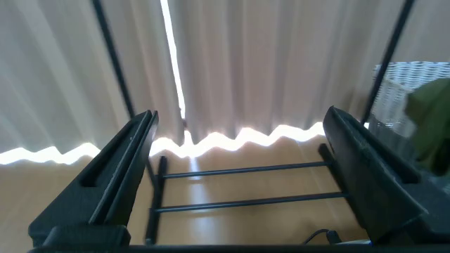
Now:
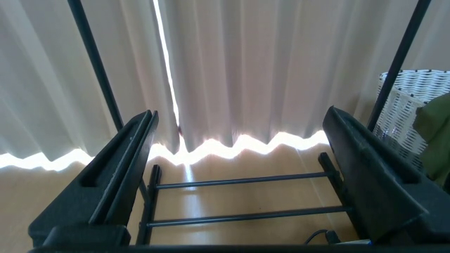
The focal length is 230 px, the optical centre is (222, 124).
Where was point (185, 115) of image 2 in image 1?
[190, 110]
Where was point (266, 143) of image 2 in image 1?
[268, 134]
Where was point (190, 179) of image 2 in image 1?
[196, 169]
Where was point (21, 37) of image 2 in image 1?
[37, 35]
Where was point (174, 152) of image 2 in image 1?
[179, 145]
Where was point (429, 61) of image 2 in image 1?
[419, 54]
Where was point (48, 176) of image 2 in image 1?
[59, 169]
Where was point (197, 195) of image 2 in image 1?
[202, 183]
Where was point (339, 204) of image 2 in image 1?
[338, 190]
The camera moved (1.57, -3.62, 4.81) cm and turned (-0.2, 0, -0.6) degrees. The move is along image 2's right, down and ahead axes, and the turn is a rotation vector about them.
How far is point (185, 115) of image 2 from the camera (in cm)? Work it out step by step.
Same point in image 1: (190, 110)
Lens distortion: small
With the camera's turn undone = (190, 110) rotated by (0.2, 0, 0.6) degrees = (190, 109)
Shift in y = 109 - 115 = -6 px, too small to triangulate
Depth by eye ~ 95.8 cm
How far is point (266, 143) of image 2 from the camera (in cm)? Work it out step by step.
Same point in image 1: (268, 134)
Lens distortion: small
With the camera's turn undone = (268, 134) rotated by (0.2, 0, 0.6) degrees = (268, 134)
Shift in y = 134 - 143 = -9 px, too small to triangulate
Depth by eye ~ 107.8 cm
